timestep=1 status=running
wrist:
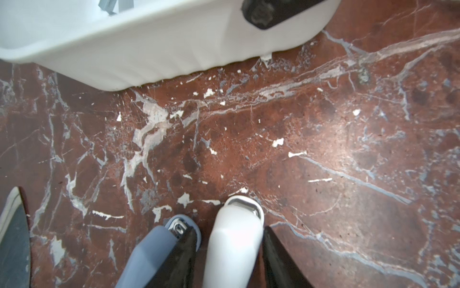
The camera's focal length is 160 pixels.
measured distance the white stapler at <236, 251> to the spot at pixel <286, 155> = 6.8cm.
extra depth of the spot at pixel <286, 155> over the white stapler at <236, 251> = 4.3cm.
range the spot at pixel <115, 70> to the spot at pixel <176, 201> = 9.9cm.
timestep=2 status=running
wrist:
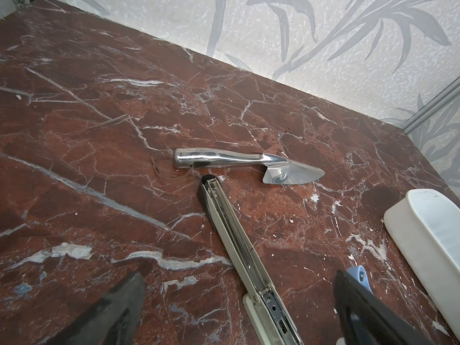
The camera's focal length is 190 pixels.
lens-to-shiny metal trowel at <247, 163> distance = 29.9cm.
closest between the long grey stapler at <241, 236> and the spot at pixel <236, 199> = The long grey stapler at <241, 236>.
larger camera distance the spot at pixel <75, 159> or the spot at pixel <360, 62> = The spot at pixel <360, 62>.
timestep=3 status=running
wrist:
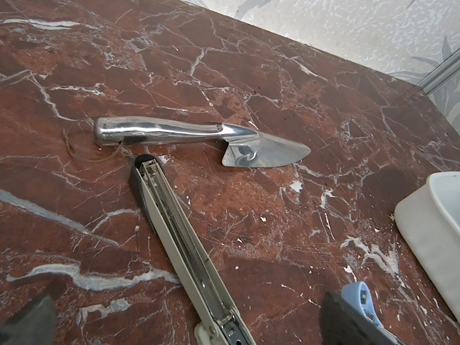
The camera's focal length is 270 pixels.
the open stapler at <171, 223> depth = 22.0cm.
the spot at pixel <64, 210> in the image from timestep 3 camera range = 20.6cm.
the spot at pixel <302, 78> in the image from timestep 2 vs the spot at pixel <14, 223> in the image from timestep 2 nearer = The spot at pixel <14, 223> in the image from timestep 2.
